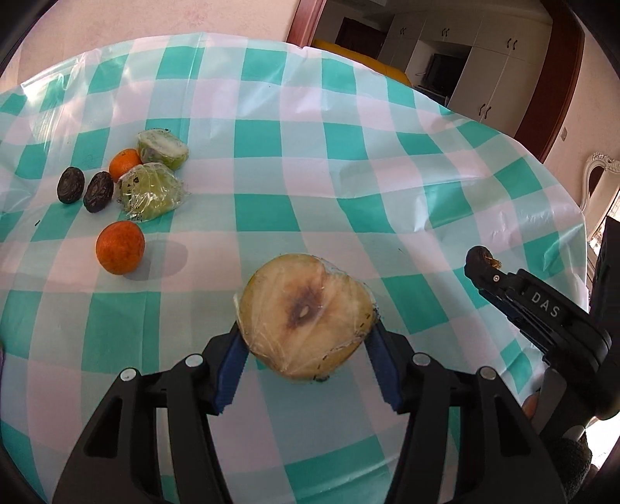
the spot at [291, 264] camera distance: 11.7 cm
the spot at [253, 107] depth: 25.4 cm
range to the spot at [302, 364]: 8.6 cm
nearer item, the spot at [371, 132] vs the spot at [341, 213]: the spot at [341, 213]
